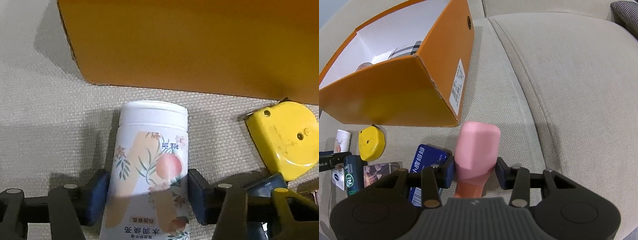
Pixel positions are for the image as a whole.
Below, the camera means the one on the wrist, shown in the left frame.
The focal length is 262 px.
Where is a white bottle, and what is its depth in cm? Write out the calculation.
Location: (148, 177)
Edges: (111, 174), (187, 174)
Span in pixels = 187 - 111 = 76 px
Real span: about 4.1 cm
Distance = focal length * real span / span in pixels = 262 * 4.1 / 76 = 14.1 cm
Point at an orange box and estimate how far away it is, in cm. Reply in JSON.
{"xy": [218, 19], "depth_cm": 11.7}
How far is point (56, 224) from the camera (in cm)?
7.3
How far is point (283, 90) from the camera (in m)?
0.17
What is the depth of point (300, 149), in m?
0.15
